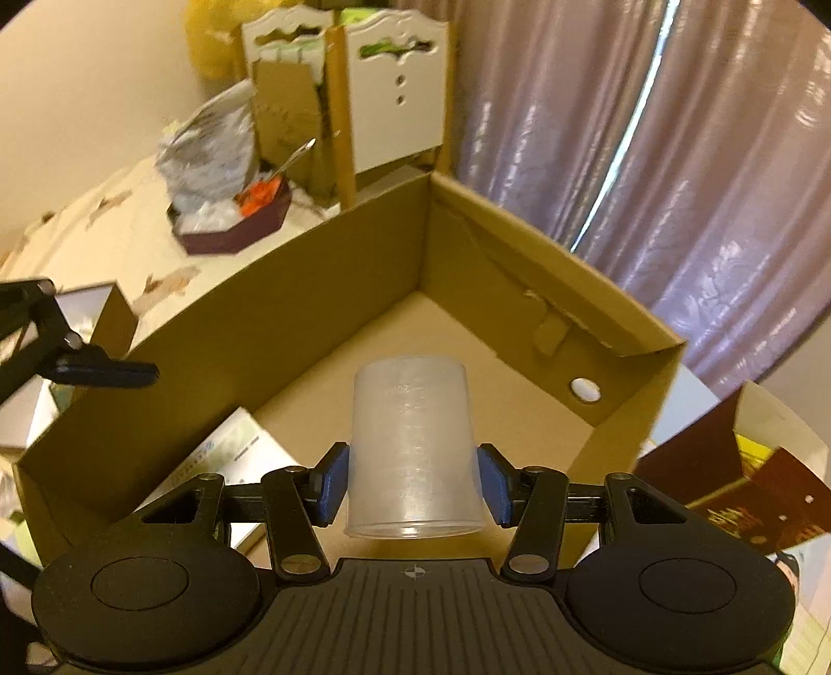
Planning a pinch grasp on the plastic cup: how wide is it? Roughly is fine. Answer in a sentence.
The real-world width of the plastic cup is close to 4 cm.

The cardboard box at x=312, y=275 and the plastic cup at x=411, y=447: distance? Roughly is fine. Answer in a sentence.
The plastic cup lies at a distance from the cardboard box of about 16 cm.

